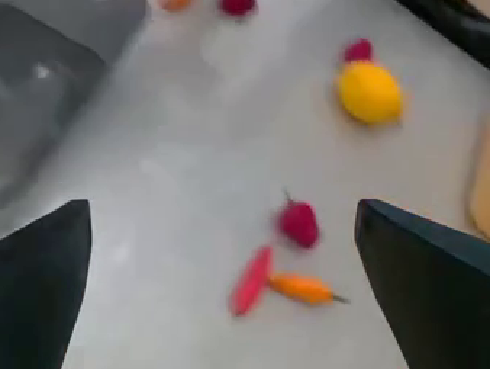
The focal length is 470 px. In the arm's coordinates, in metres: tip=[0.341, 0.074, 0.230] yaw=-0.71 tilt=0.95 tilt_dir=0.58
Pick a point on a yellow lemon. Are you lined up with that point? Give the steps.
Yellow lemon: at (368, 86)
Where the gripper would land, going straight down: (70, 357)
Error right in the image ≈ 0.247 m
Error up in the image ≈ 0.242 m
Image right, in the arm's axes = (cos(yaw), sin(yaw)) = (cos(-0.71), sin(-0.71)) = (0.758, -0.652)
Image up, in the arm's axes = (-sin(yaw), cos(yaw)) = (0.652, 0.758)
Move = error right × image right + error up × image up = 0.247 × (0.758, -0.652) + 0.242 × (0.652, 0.758) = (0.345, 0.022) m
Target = tip + move = (0.341, 0.074) + (0.345, 0.022) = (0.686, 0.096) m
Length of the move = √(0.345² + 0.022²) = 0.346 m
Lined up (within 0.02 m)? 0.346 ≥ 0.02, so no
